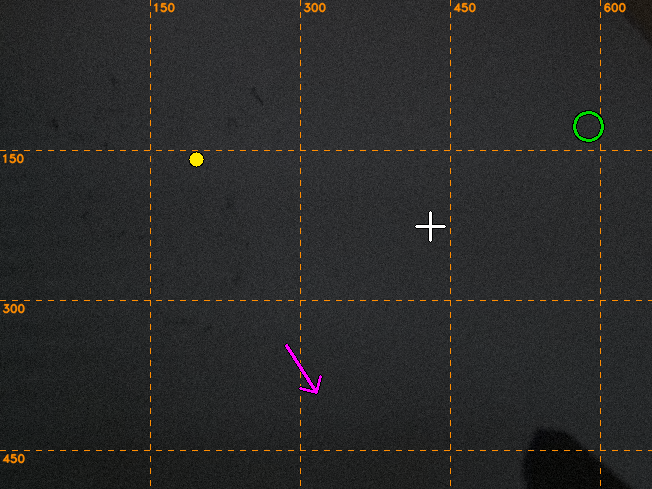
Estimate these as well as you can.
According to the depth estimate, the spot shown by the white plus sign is 27.0 cm from the camera.
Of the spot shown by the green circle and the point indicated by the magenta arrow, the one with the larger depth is the spot shown by the green circle.
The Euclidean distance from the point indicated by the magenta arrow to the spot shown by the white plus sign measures 8.6 cm.
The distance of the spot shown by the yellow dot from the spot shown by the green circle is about 18.9 cm.
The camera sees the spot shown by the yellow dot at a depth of 26.9 cm.
